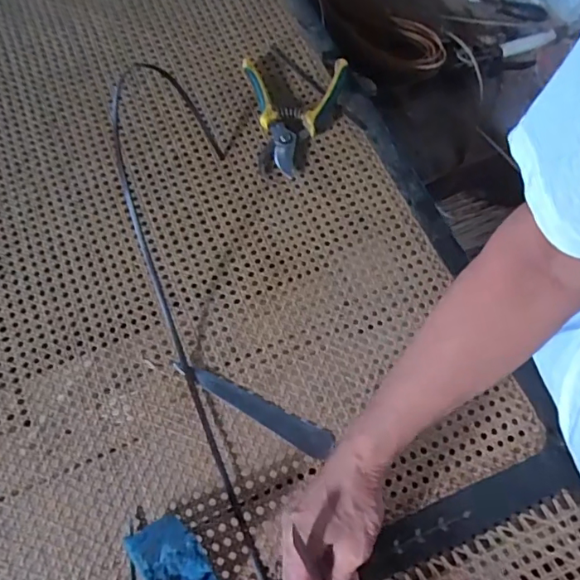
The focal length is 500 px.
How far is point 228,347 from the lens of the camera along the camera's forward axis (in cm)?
55.5

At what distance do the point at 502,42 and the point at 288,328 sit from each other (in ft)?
2.00

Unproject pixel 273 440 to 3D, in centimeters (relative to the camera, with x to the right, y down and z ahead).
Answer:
(-1.7, 15.4, 51.8)

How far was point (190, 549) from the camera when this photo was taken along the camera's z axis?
43.2 cm

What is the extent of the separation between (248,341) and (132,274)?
16.0cm

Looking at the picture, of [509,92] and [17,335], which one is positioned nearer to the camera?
[17,335]

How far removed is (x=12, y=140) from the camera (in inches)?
26.00

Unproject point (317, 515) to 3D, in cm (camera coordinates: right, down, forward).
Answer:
(2.3, 18.4, 41.2)

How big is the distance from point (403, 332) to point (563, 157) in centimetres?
28.5

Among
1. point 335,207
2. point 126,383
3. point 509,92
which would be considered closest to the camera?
point 126,383

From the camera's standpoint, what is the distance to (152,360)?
1.806 ft

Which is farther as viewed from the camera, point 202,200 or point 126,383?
point 202,200

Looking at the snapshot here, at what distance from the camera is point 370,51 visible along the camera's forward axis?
2.561ft

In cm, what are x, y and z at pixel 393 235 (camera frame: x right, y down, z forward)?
(12.2, -6.4, 59.8)

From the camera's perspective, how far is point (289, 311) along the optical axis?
1.873 ft

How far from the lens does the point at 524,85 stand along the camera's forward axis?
2.587ft

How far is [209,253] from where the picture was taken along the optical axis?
0.59 meters

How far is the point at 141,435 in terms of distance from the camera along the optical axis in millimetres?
524

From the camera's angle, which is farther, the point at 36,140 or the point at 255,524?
the point at 36,140

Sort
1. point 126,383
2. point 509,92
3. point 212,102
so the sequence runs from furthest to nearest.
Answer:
point 509,92, point 212,102, point 126,383

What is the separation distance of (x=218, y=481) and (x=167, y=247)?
0.889 ft

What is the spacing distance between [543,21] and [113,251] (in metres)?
0.77

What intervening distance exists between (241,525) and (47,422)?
0.23 meters
